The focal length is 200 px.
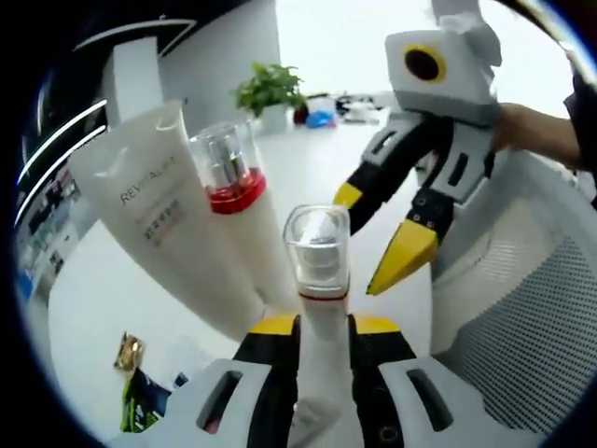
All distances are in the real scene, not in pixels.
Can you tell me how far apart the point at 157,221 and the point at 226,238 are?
0.146 feet

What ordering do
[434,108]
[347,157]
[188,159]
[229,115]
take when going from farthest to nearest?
[229,115], [347,157], [434,108], [188,159]

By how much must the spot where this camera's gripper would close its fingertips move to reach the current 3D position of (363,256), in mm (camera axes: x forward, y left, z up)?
(101, -56, 20)

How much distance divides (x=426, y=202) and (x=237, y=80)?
2.67m

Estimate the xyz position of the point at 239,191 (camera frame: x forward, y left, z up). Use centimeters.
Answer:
(10.3, 4.4, 2.1)

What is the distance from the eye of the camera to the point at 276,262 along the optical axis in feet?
0.47

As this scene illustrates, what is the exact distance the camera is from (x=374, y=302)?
0.18 meters

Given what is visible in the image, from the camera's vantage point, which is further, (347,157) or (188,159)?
(347,157)

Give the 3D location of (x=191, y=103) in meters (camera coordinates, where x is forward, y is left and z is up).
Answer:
(1.923, 1.763, 1.767)

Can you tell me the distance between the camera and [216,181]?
9.7cm

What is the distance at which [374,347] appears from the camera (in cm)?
7.0

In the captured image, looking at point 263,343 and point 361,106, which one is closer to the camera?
point 263,343

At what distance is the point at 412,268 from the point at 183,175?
0.12 meters

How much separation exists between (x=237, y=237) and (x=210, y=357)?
0.440ft

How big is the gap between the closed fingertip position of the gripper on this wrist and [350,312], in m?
0.07

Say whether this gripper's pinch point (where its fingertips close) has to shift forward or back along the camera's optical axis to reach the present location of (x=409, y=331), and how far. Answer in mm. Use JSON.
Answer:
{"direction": "forward", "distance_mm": 25}

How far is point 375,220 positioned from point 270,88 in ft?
2.63

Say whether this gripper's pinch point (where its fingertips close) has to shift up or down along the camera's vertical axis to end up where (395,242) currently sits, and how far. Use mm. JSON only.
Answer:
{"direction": "up", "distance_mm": 44}

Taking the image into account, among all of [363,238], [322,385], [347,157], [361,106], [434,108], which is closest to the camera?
[434,108]

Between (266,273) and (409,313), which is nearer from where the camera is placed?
(266,273)

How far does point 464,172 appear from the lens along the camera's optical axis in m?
0.09

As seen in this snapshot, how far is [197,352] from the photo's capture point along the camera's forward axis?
14.2cm

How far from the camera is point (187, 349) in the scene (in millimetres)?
143

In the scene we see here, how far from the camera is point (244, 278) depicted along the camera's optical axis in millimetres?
121

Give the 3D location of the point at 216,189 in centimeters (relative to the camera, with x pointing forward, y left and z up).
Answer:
(9.9, 5.6, 2.3)

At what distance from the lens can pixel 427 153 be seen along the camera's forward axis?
0.13m

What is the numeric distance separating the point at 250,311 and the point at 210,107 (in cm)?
289.1
